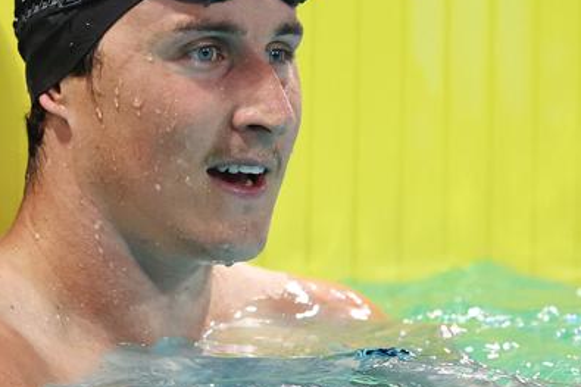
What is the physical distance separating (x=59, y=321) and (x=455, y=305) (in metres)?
3.02

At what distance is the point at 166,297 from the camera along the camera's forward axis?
6.80 m

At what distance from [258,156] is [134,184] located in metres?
0.27

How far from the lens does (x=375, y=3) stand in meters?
10.2

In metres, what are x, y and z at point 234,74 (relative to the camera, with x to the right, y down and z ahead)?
(-0.11, -0.24, 6.32)

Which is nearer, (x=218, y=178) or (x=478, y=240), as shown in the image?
(x=218, y=178)

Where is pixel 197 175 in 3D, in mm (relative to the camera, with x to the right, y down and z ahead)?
(-183, -35, 6311)

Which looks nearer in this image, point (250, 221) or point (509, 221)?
point (250, 221)

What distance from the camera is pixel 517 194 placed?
10050mm

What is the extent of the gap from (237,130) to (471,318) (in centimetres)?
269

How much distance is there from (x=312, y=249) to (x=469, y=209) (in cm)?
52

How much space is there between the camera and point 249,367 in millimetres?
6411

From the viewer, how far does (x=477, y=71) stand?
1013 centimetres

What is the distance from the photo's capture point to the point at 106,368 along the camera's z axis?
6.29 m

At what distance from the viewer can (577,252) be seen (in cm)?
996

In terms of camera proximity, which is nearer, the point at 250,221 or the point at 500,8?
the point at 250,221

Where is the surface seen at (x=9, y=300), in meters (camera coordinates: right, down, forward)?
(-0.54, 0.21, 6.16)

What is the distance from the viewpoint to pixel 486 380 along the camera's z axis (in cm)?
612

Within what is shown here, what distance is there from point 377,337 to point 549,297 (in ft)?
6.42

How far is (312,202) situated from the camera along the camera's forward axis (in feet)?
33.4

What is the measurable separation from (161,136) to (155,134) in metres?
0.02
